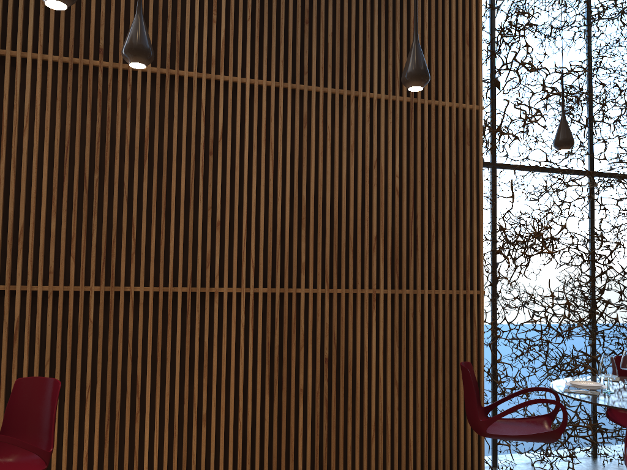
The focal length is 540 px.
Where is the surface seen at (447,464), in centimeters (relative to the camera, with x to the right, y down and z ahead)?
(131, 210, 531)

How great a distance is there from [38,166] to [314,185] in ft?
7.81

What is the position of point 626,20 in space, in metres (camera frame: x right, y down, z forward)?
(3.95, -2.89, 6.85)

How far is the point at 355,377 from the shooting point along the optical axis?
5.15 metres

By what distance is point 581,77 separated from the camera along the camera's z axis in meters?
6.61

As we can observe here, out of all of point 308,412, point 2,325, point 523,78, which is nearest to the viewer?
point 2,325

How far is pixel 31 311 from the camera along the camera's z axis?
14.5ft

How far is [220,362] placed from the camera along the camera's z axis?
15.8ft

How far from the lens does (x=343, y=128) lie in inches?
205

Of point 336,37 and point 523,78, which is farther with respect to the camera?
point 523,78

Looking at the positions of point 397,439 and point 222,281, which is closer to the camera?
point 222,281

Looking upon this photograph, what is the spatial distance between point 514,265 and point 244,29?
3.86 metres

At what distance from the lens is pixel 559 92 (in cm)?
603

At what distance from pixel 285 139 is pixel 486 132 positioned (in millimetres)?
2515

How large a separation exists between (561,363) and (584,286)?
2.92ft

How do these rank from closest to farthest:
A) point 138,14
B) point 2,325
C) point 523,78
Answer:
point 138,14 → point 2,325 → point 523,78

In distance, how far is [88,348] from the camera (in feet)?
14.7

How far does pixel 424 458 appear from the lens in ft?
17.3

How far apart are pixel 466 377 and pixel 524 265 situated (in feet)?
5.53

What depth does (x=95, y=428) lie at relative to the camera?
4.45 metres

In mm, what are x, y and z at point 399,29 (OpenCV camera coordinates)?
(861, -2208, 5432)

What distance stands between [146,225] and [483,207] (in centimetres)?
367
